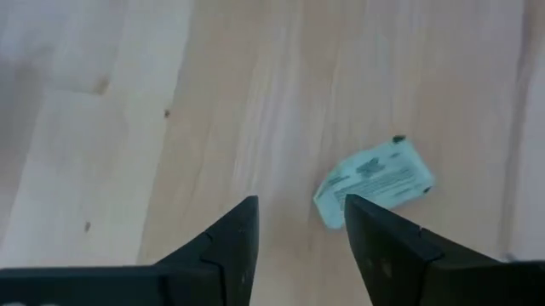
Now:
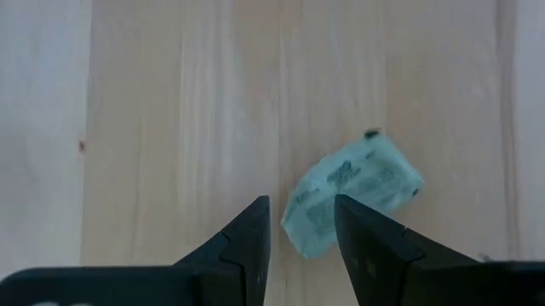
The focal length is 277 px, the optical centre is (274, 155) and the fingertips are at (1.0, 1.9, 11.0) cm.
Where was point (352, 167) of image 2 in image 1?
[378, 163]
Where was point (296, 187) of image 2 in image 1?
[331, 171]
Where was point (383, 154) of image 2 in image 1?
[405, 156]
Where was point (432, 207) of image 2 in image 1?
[439, 204]
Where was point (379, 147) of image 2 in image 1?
[403, 150]
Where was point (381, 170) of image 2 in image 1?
[401, 168]
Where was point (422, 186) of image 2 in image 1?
[434, 185]
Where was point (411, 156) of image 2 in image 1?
[428, 160]
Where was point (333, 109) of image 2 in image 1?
[370, 113]
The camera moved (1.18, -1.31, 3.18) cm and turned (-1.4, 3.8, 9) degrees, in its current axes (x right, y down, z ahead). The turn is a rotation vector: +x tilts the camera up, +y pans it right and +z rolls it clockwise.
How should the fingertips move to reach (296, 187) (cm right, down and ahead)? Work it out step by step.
In image 1: (331, 171)
Lens distortion: small
Corrected for the turn = (331, 171) rotated by (1.4, -3.8, -9) degrees = (313, 157)
Parallax in y = 157 - 187 = -30 px
Pixels from centre = 157 - 155 = 2 px
Depth = (focal length * move down - pixels from centre * move ahead) / parallax = (277 * (-1.31) - 2 * 3.18) / (-30) = (-362.87 - 6.36) / (-30) = -369.23 / (-30) = 12.3 cm
Right of the camera = (x - centre x) * depth / focal length = (296 - 274) * 12.3 / 277 = 1.0 cm
Down from the camera = (y - centre y) * depth / focal length = (187 - 155) * 12.3 / 277 = 1.4 cm
Offset = (right, down, depth) - fingertips = (1.0, 1.4, 12.3) - (1.0, 1.9, 11.0) = (0.0, -0.5, 1.3) cm
Is that point where the fingertips would close? maybe
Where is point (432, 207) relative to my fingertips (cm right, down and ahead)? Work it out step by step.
In image 1: (439, 204)
Lens distortion: small
Corrected for the turn = (439, 204) rotated by (1.4, -3.8, -9) degrees = (419, 171)
Parallax in y = 171 - 207 = -36 px
Pixels from centre = 171 - 155 = 16 px
Depth = (focal length * move down - pixels from centre * move ahead) / parallax = (277 * (-1.31) - 16 * 3.18) / (-36) = (-362.87 - 50.88) / (-36) = -413.75 / (-36) = 11.5 cm
Right of the camera = (x - centre x) * depth / focal length = (432 - 274) * 11.5 / 277 = 6.6 cm
Down from the camera = (y - centre y) * depth / focal length = (207 - 155) * 11.5 / 277 = 2.2 cm
Offset = (right, down, depth) - fingertips = (6.6, 2.2, 11.5) - (1.0, 1.9, 11.0) = (5.6, 0.3, 0.5) cm
Is that point where the fingertips would close? no
